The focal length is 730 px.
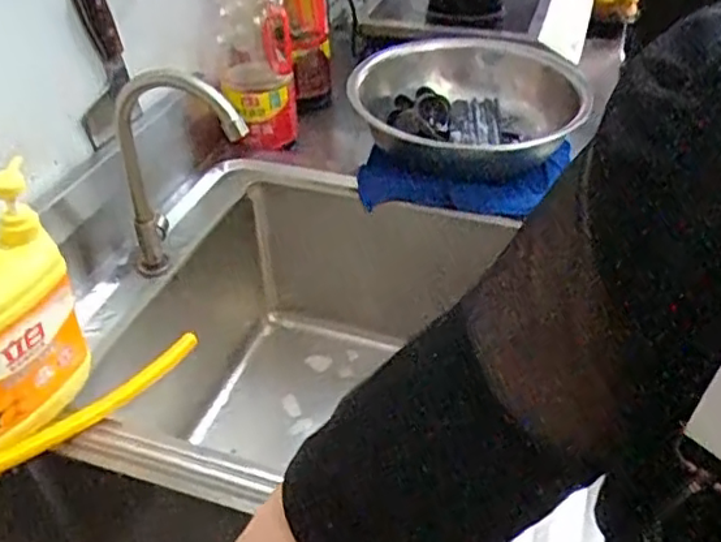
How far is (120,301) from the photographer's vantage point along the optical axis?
0.830 meters

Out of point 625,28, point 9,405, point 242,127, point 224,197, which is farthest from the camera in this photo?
point 625,28

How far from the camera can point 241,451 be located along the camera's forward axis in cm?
99.8

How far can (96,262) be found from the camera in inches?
34.42

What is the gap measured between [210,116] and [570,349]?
2.088 ft

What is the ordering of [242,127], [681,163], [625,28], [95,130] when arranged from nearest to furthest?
[242,127]
[95,130]
[681,163]
[625,28]

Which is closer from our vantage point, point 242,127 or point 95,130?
point 242,127

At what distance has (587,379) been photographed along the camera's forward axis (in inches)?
44.92

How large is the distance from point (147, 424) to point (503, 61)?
0.781 m

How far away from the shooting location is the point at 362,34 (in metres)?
1.335

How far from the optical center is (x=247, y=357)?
1107 millimetres

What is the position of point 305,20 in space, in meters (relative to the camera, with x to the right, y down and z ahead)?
(-0.090, -0.406, 1.178)

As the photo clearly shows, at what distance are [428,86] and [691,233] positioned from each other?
1.558 ft

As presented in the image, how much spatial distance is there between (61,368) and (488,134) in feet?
2.241

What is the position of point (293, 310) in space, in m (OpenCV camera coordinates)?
(-0.109, 0.064, 1.180)

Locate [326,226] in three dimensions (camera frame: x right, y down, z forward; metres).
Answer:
(-0.054, -0.070, 1.134)

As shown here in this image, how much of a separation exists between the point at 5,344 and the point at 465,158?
2.060ft

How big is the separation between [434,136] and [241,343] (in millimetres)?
429

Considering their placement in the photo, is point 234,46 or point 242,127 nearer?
point 242,127

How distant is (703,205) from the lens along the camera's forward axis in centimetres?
113.0

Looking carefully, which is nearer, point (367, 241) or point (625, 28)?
point (367, 241)

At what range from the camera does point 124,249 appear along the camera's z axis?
92.0 centimetres

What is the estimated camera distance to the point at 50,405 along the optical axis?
682mm
